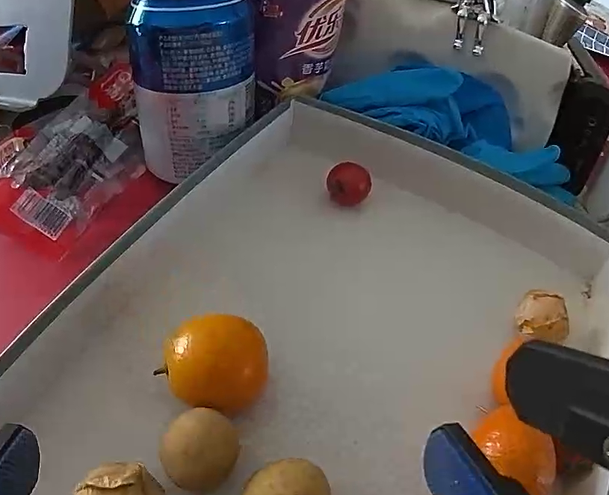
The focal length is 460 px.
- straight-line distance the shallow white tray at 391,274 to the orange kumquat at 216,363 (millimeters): 103
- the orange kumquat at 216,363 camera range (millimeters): 138
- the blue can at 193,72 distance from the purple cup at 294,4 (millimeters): 67
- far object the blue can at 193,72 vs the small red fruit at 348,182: small red fruit
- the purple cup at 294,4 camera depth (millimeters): 213
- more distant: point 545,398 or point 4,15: point 4,15
